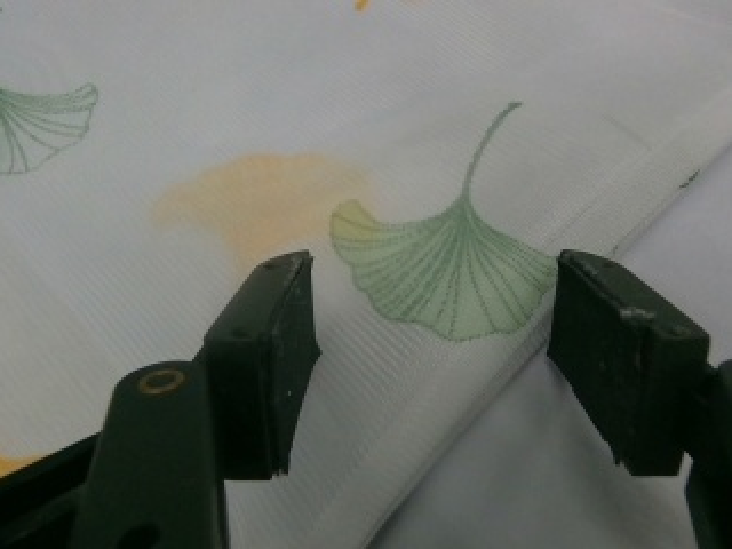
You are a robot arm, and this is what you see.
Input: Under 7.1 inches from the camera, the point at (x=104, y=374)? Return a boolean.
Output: True
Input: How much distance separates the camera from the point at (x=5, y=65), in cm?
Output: 15.2 centimetres.
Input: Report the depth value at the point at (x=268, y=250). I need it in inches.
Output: 4.8 inches.
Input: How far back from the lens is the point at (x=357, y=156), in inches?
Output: 5.0 inches.
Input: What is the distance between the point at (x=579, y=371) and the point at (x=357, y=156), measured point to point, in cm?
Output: 7.5 centimetres.
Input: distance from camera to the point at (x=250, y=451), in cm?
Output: 6.9 centimetres.
